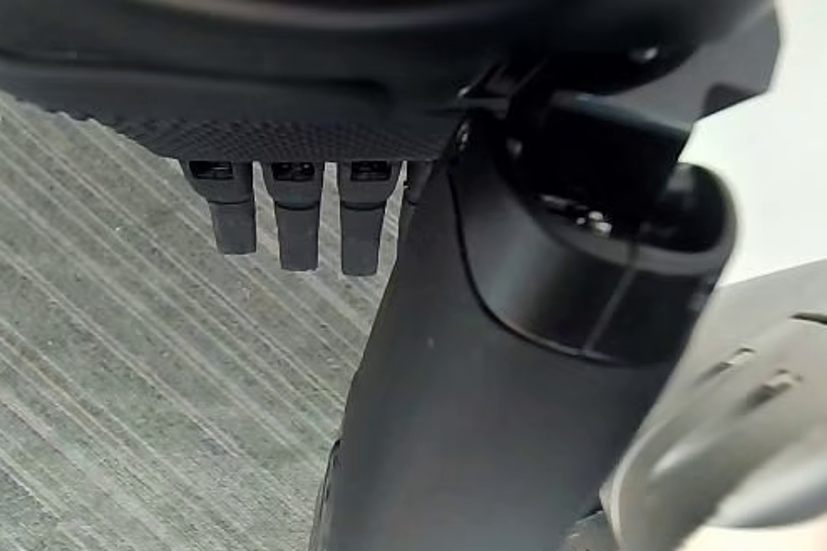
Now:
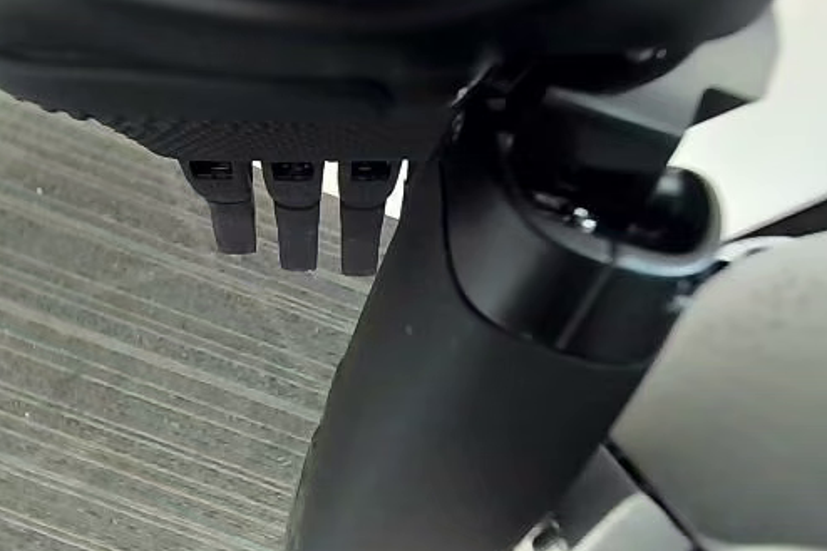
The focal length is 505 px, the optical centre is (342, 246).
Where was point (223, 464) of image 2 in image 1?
[272, 345]
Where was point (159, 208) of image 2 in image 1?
hidden
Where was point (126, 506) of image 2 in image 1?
[175, 346]
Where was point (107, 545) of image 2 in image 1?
[149, 373]
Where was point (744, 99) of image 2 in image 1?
on the gripper
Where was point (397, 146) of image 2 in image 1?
on the gripper
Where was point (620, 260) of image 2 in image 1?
moved
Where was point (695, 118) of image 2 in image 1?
on the gripper
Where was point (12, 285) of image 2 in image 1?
hidden
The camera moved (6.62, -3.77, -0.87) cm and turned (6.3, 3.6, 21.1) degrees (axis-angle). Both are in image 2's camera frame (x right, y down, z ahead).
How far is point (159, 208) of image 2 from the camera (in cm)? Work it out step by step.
In image 1: hidden, so can't triangulate
Depth ≈ 59.8 cm
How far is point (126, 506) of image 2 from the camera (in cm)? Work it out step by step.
In image 1: (175, 346)
Lens distortion: small
Without the rotation = (175, 346) rotated by (-6.3, -3.6, -21.1) degrees = (194, 470)
Disparity in x = 194 - 126 = 68 px
Pixels from centre = 194 - 342 = -148 px
Depth = (focal length · move right - pixels from centre · move ahead) / disparity = (505 · 6.62 - (-148) · (-0.87)) / 68 = (3343.1 - 128.76) / 68 = 3214.34 / 68 = 47.3 cm
